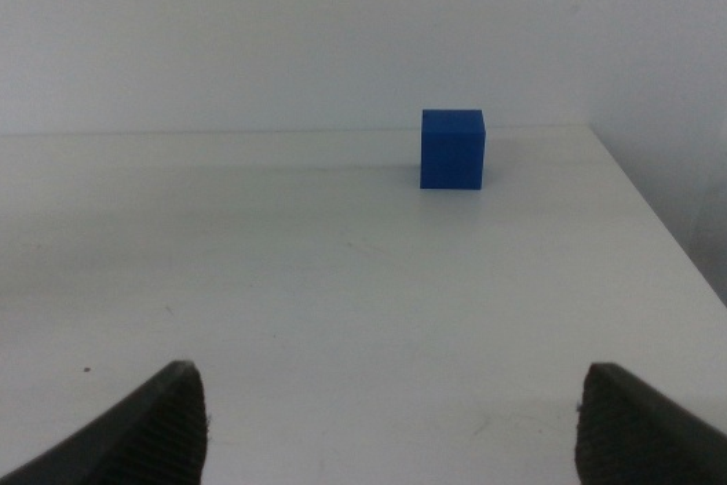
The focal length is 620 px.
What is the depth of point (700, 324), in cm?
35.8
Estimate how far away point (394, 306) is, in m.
0.383
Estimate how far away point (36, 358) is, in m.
0.352
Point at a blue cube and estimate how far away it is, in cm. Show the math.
Pixel: (452, 149)
Endpoints: (452, 109), (452, 189)
Apparent size = 189 − 109 = 80 px
Real size ≈ 6.9 cm
Distance = focal length × real size / apparent size = 620 × 6.9 / 80 = 53.5 cm
